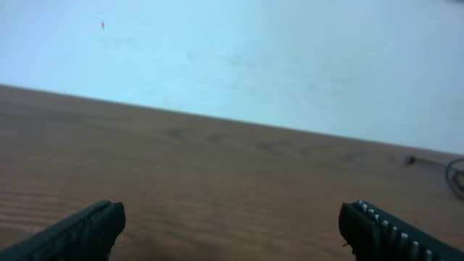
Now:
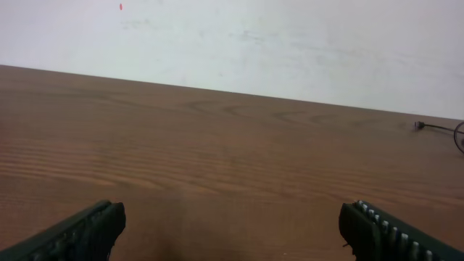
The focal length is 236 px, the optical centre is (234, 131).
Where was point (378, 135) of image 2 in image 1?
[370, 170]
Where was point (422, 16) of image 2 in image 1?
[413, 50]
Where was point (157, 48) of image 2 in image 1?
[140, 68]
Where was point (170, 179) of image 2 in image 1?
[139, 229]
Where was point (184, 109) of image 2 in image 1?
[165, 136]
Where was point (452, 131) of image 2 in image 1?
[444, 167]
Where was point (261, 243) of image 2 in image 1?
out of view
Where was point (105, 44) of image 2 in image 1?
[82, 61]
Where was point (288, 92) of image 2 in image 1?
[277, 119]
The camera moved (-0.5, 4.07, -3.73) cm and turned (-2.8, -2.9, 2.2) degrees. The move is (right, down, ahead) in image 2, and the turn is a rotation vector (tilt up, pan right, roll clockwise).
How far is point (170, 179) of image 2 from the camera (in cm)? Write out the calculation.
In image 1: (139, 229)
Lens distortion: small
Without the rotation = (139, 229) rotated by (2.8, 2.9, -2.2) degrees = (158, 217)
Parallax in y = 217 − 179 = 38 px
Pixels from centre = 217 − 131 = 86 px
Depth = (focal length × move down − pixels from centre × move ahead) / parallax = (236 × 4.07 − 86 × (-3.73)) / 38 = (960.52 − (-320.78)) / 38 = 1281.3 / 38 = 33.7 cm
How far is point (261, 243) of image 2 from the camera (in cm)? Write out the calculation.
In image 1: out of view, so can't triangulate
Estimated depth ≈ 26.9 cm
